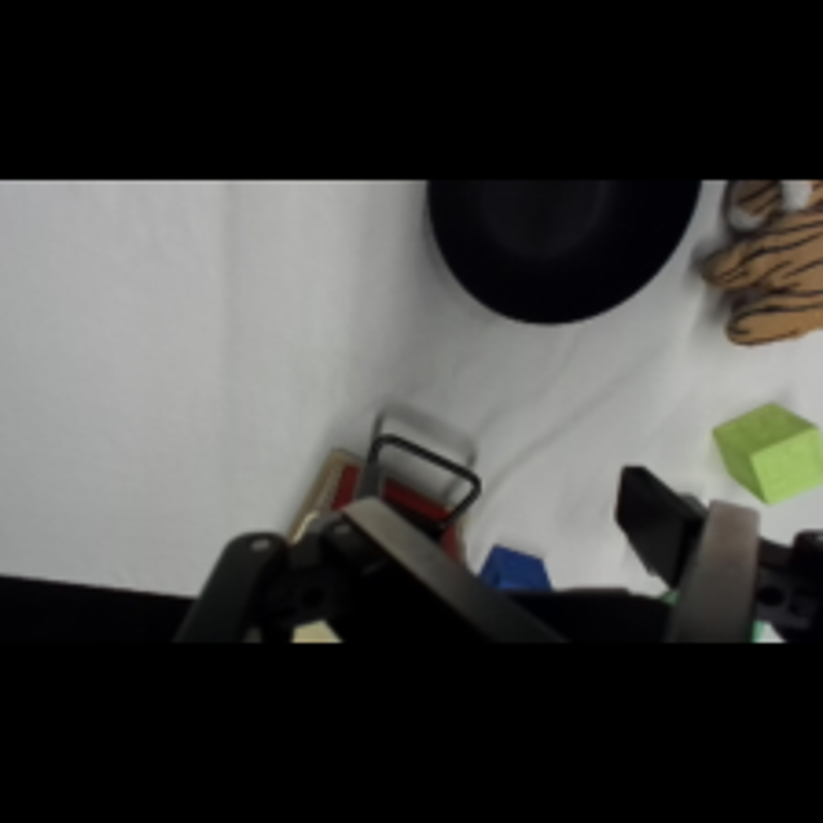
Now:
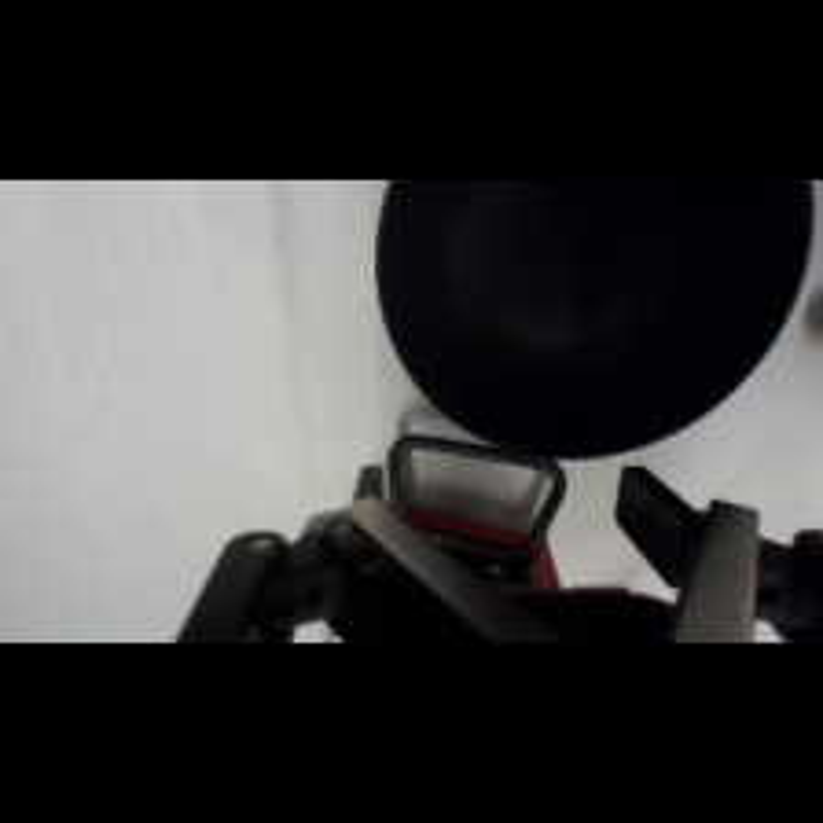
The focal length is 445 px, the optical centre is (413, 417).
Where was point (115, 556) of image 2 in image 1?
[134, 394]
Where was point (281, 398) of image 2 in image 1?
[312, 269]
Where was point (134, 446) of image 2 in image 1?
[171, 294]
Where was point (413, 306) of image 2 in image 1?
[441, 203]
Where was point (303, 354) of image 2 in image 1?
[337, 234]
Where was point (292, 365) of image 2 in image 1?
[327, 242]
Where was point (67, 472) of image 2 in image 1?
[101, 310]
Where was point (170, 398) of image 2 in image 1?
[214, 255]
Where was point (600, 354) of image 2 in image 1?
[558, 267]
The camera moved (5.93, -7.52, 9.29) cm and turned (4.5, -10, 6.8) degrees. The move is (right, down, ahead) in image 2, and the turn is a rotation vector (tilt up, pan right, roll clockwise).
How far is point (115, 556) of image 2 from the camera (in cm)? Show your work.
Same point in image 1: (134, 394)
Lens distortion: small
Without the rotation = (134, 394) rotated by (-4.5, 10, -6.8) degrees = (233, 455)
Shift in x = 233 − 115 = 118 px
Pixels from centre = 233 − 413 = -180 px
Depth = (focal length × move right − pixels from centre × move ahead) / shift = (445 × 5.93 − (-180) × 9.29) / 118 = (2638.85 − (-1672.2)) / 118 = 4311.05 / 118 = 36.5 cm
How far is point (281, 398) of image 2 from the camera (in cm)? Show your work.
Same point in image 1: (312, 269)
Lens distortion: small
Without the rotation = (312, 269) rotated by (-4.5, 10, -6.8) degrees = (379, 318)
Shift in x = 379 − 281 = 98 px
Pixels from centre = 379 − 413 = -34 px
Depth = (focal length × move right − pixels from centre × move ahead) / shift = (445 × 5.93 − (-34) × 9.29) / 98 = (2638.85 − (-315.86)) / 98 = 2954.71 / 98 = 30.2 cm
